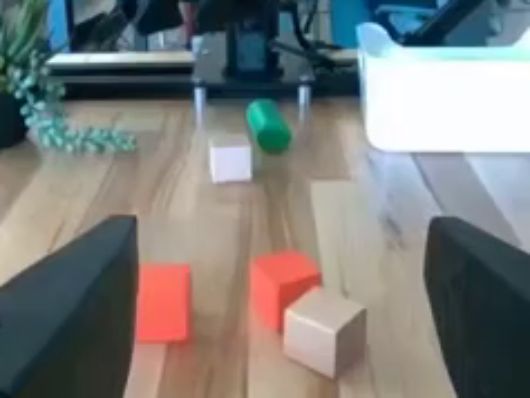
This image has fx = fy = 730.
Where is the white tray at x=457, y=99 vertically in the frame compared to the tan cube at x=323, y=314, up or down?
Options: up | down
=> up
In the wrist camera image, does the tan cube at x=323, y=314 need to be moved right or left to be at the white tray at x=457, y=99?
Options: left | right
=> right
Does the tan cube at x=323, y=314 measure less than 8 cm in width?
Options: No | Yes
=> Yes
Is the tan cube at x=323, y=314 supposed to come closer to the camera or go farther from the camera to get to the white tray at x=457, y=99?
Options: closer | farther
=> farther
